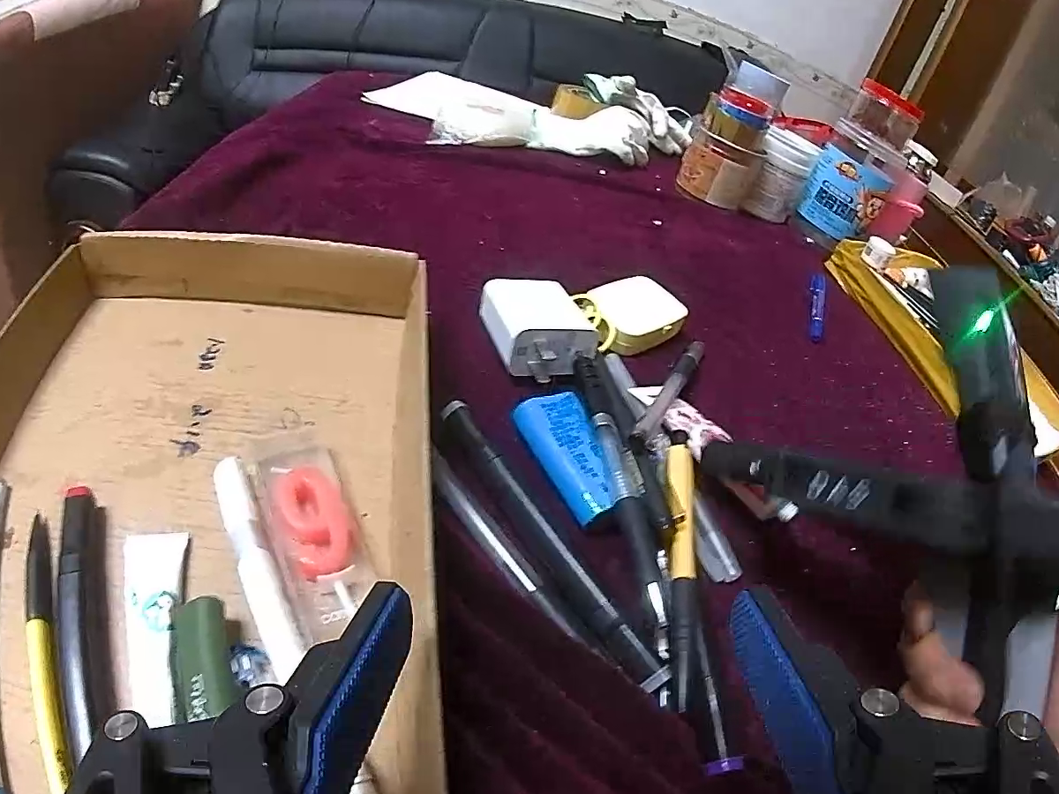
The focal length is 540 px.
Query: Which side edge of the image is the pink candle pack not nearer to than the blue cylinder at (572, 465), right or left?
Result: right
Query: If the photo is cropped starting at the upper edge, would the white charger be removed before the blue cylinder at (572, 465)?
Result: yes
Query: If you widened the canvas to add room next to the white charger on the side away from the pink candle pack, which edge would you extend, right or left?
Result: right
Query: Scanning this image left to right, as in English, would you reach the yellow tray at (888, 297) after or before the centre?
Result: after
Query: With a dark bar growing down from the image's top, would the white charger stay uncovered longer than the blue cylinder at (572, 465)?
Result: no
